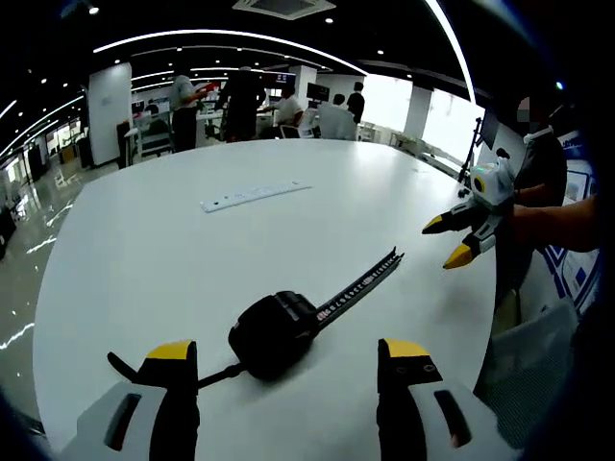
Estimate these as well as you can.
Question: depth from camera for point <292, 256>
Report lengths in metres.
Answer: 0.318

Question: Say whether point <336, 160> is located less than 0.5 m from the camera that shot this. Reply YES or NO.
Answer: NO

